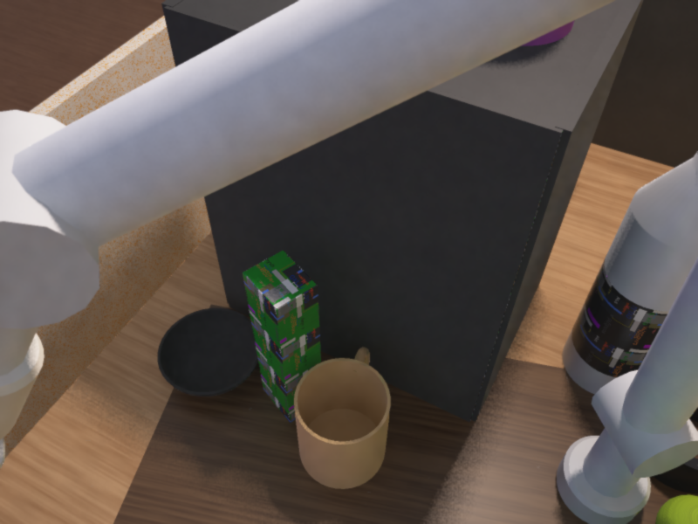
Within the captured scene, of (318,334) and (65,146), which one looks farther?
(318,334)

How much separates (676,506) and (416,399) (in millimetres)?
258

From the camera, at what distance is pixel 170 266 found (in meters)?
1.025

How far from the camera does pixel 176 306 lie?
0.771 meters

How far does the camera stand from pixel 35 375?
0.978 feet

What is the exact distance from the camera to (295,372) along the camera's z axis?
608mm

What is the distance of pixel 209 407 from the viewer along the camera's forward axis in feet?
2.240

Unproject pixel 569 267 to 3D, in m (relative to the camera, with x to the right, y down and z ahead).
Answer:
(0.279, 0.007, 0.816)

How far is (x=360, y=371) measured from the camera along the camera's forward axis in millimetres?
616

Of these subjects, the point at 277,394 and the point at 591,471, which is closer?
the point at 591,471

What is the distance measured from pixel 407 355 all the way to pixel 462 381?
60 mm

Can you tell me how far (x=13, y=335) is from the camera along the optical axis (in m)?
0.273

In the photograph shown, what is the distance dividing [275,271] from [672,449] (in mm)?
341

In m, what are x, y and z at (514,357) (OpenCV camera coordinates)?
(0.186, 0.108, 0.728)

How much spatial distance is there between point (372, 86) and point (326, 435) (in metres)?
0.505

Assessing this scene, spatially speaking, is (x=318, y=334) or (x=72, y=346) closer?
(x=318, y=334)

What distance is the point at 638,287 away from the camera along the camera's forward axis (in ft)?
1.871
